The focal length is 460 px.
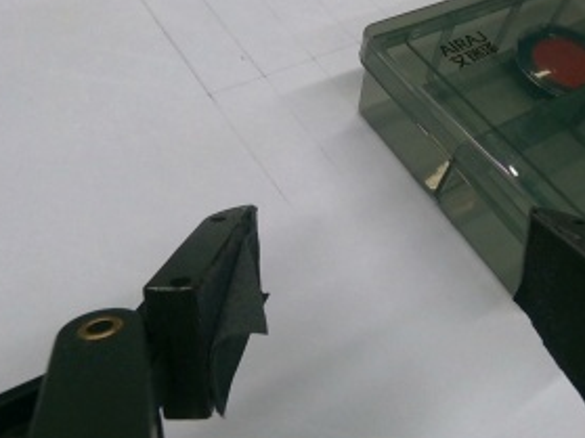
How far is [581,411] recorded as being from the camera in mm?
156

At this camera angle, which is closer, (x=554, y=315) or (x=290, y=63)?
(x=554, y=315)

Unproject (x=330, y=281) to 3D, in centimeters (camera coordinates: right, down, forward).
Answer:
(1.5, 2.5, 18.1)

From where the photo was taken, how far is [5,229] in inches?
7.47

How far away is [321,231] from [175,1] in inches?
6.63

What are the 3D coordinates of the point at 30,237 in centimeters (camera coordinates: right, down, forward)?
(-10.0, 0.7, 18.8)

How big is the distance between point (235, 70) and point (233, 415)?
0.546ft

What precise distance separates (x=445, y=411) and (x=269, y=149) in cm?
13.3

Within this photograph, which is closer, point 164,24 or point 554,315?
point 554,315

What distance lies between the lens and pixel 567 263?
0.262 feet

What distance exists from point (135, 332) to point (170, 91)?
0.182m

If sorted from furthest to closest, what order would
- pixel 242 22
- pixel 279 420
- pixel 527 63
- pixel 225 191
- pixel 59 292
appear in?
pixel 242 22 > pixel 527 63 > pixel 225 191 > pixel 59 292 > pixel 279 420

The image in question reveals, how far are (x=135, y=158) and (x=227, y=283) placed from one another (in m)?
0.141

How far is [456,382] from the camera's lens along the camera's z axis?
16.1 cm

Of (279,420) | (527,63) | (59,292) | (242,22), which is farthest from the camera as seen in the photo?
(242,22)

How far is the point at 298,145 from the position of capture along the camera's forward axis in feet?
0.708

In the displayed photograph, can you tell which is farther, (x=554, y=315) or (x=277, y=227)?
(x=277, y=227)

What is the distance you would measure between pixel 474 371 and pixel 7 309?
0.559 feet

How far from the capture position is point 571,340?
0.079 m

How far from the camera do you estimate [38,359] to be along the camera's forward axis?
16.5 centimetres

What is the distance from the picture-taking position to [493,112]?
0.755 feet

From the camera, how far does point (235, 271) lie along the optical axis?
9.1 cm

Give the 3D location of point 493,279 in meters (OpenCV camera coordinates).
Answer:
(0.085, 0.026, 0.182)
